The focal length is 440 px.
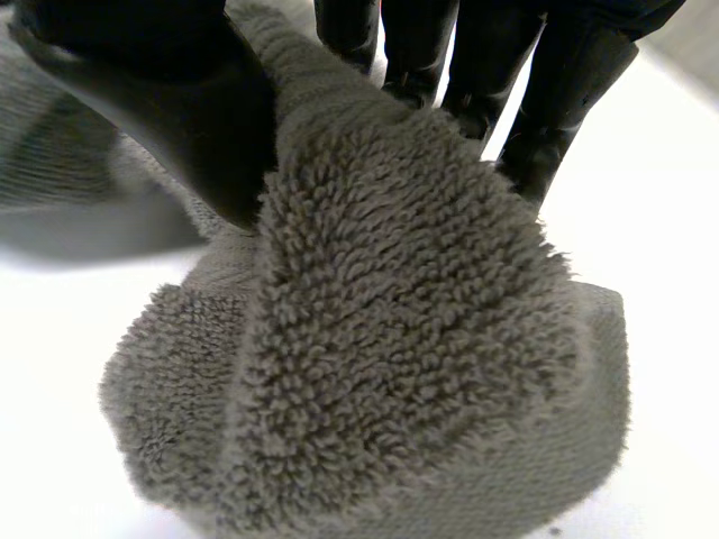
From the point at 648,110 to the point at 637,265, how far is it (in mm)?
222

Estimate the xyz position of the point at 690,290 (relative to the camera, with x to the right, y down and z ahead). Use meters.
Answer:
(0.278, 0.020, 0.364)

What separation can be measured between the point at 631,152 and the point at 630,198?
0.213ft

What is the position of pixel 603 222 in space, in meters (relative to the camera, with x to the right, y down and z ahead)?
(0.218, -0.038, 0.387)

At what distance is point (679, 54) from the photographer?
0.544 m

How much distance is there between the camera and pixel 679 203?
1.357ft

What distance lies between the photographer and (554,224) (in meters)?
0.378

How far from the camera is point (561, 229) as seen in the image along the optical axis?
376mm

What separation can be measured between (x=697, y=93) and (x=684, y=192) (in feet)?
0.626

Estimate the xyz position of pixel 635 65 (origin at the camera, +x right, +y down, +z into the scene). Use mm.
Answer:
(340, -243, 532)

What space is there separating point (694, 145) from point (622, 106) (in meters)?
0.084

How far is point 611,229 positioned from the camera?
0.384 m

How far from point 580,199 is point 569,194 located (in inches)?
0.44

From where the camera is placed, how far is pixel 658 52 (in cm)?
56.0

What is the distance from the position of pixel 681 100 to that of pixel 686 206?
0.176 meters

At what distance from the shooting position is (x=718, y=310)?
0.357m

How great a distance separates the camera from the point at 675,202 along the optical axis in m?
0.414

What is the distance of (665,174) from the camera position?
432 millimetres
